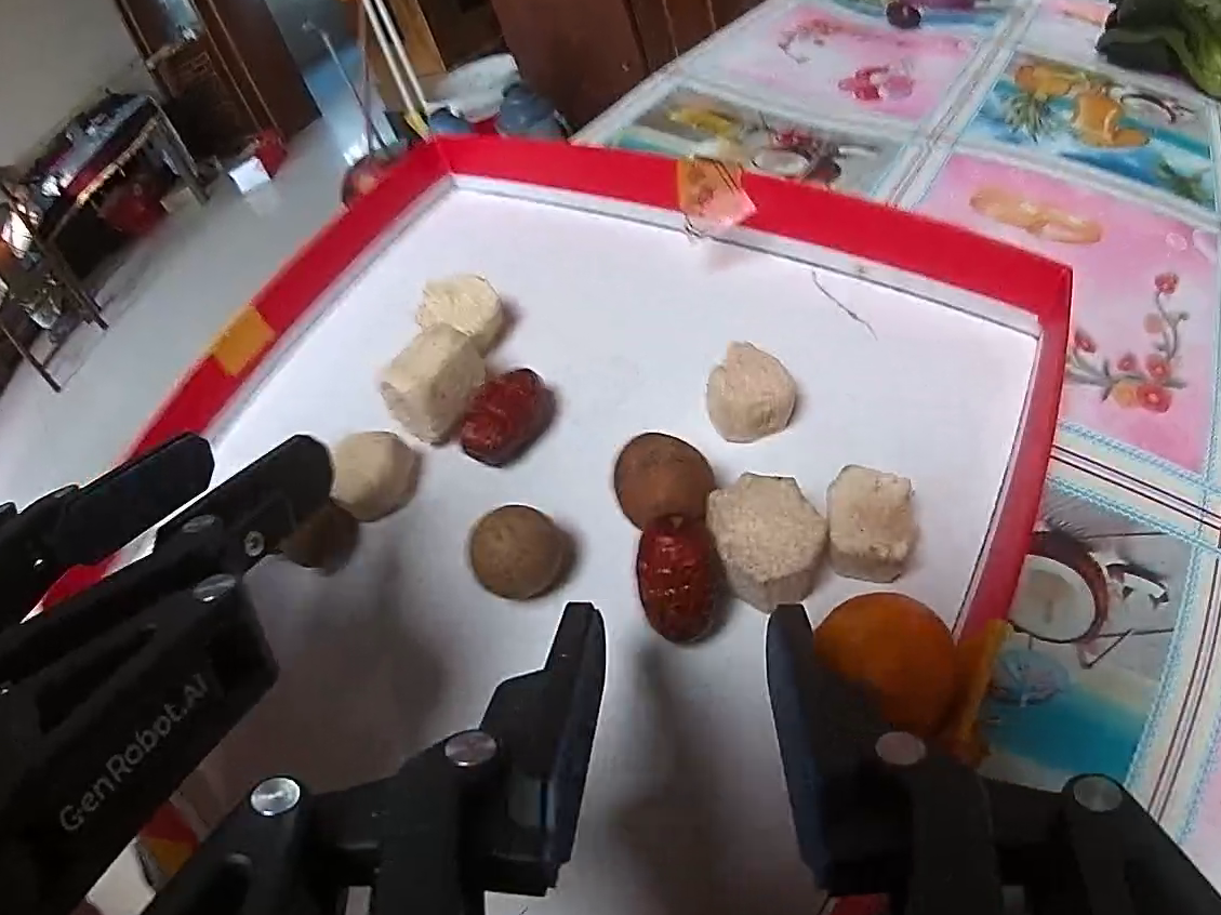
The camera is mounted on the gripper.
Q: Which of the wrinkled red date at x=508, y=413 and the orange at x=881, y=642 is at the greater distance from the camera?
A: the wrinkled red date
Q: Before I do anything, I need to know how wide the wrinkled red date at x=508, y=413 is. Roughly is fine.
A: 3 cm
